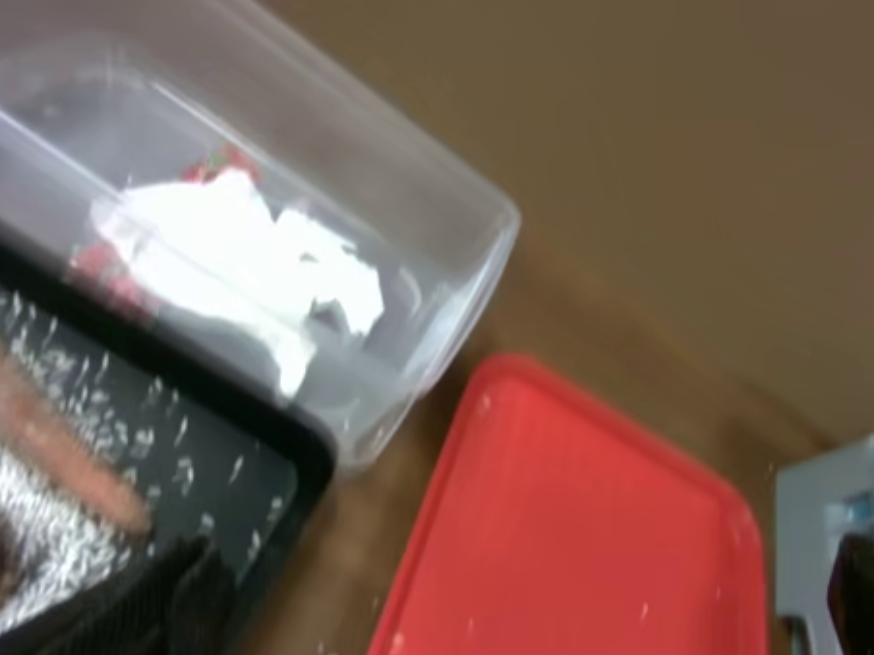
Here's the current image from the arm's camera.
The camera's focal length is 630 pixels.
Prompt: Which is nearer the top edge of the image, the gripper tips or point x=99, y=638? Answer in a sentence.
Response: The gripper tips are closer to the top edge than point x=99, y=638.

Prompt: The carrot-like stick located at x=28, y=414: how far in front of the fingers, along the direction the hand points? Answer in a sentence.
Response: The remaining forward travel before the fingers are even with the carrot-like stick located at x=28, y=414 is 16.4 centimetres.

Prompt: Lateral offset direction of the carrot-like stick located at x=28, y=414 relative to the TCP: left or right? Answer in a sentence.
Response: For alignment with the carrot-like stick located at x=28, y=414, the direction of travel is left.

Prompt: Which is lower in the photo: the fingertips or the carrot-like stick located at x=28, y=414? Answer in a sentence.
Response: The fingertips are lower in the photo.

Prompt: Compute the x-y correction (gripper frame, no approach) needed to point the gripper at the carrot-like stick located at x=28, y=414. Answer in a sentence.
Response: It's 22.4 centimetres to the left and 7.7 centimetres down in the gripper's frame.

